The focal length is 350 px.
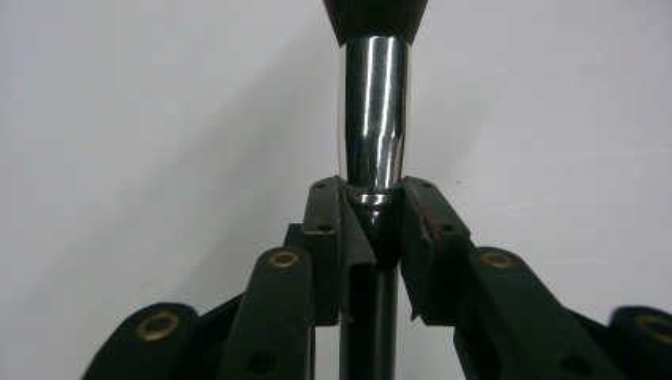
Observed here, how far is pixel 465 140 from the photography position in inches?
7.43

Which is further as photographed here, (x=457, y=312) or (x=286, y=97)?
(x=286, y=97)

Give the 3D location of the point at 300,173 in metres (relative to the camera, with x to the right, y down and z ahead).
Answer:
(-0.019, -0.009, 0.179)

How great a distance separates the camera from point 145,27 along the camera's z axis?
0.194 metres

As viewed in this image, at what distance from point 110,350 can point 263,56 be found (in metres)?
0.174

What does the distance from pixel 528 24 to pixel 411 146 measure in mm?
112

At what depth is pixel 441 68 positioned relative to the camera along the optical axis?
199mm

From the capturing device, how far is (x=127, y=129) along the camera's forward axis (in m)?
0.180

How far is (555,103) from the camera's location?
0.648 feet

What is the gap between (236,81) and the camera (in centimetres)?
18.9

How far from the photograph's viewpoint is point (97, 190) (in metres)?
0.171

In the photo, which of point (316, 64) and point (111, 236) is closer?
point (111, 236)

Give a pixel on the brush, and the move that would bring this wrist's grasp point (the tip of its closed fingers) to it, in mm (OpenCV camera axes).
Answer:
(374,111), offset (-1, -26, -32)

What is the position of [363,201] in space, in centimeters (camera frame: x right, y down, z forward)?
(0.7, 0.3, 8.6)

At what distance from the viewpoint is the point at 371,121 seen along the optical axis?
0.081 meters

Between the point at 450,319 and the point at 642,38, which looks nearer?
the point at 450,319

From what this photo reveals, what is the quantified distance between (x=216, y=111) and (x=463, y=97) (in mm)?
138

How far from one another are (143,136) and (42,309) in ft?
0.303
